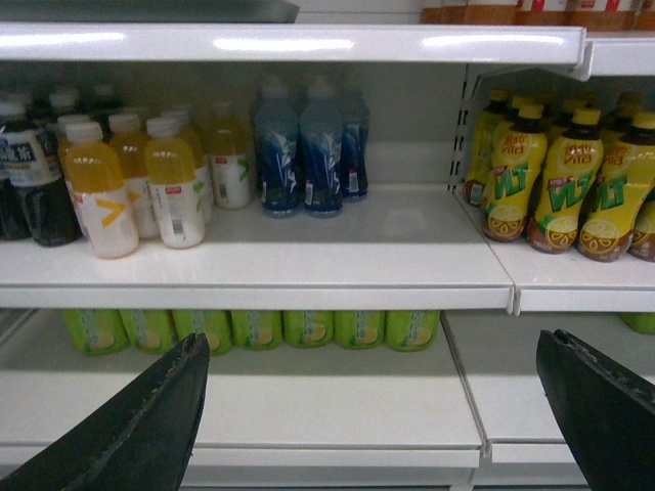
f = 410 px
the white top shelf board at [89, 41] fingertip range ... 0.44 m.
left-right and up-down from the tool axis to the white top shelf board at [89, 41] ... Left: 0.25 m, then up: 0.05 m.
